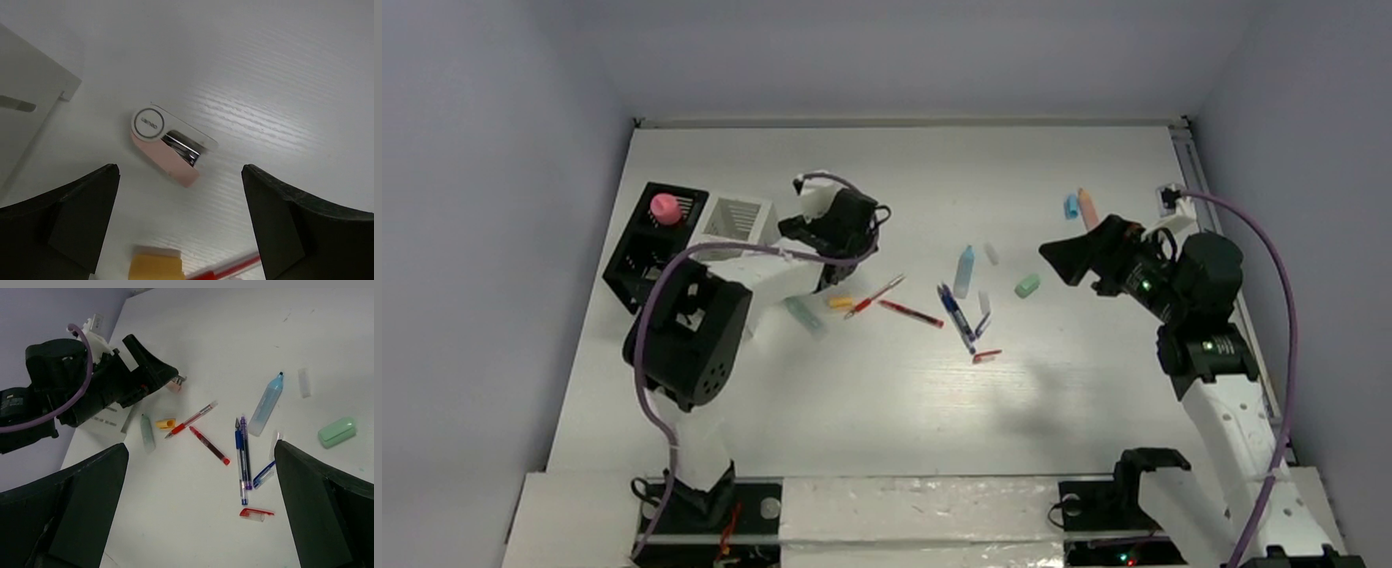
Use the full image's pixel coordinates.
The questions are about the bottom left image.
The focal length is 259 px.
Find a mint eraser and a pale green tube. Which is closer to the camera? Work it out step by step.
Mint eraser: pixel (338, 431), depth ≈ 30.9 cm
Pale green tube: pixel (147, 432), depth ≈ 55.6 cm
Comparison: 30.9 < 55.6
Answer: mint eraser
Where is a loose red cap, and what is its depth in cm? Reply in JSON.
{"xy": [256, 513], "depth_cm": 35.4}
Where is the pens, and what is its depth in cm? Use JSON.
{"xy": [242, 457], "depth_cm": 39.0}
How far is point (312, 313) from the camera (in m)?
0.403
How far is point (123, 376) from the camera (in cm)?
42.0
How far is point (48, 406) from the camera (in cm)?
34.0
